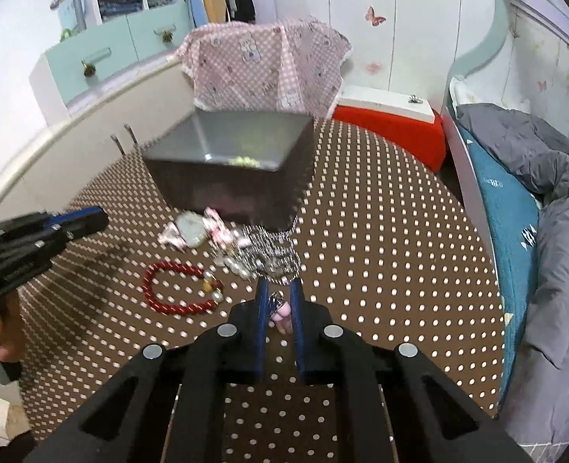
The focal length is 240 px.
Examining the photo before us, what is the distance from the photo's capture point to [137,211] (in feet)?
0.801

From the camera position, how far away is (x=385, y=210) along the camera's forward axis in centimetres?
21.4

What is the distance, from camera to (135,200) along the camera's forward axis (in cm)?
25.8

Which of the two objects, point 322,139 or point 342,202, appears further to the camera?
point 322,139

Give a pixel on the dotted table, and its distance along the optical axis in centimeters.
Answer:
[376, 244], 19.1 centimeters

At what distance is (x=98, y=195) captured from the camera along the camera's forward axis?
0.278 metres

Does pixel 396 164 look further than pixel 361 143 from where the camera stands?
No

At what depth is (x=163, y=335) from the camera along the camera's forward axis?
0.504 ft

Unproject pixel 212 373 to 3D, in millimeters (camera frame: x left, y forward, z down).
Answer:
(20, 58, 40)

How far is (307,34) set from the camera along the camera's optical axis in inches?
31.31

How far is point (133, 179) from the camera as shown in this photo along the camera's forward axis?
28.8 centimetres

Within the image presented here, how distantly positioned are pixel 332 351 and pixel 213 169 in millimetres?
150

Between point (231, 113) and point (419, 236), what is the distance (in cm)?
22.1

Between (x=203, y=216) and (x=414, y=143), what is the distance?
1.305 m

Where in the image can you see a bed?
(513, 212)

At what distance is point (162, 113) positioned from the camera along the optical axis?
814 millimetres

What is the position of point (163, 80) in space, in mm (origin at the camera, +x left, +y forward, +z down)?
(486, 751, -611)

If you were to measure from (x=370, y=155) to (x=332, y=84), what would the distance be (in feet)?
3.616

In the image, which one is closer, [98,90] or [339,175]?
[339,175]
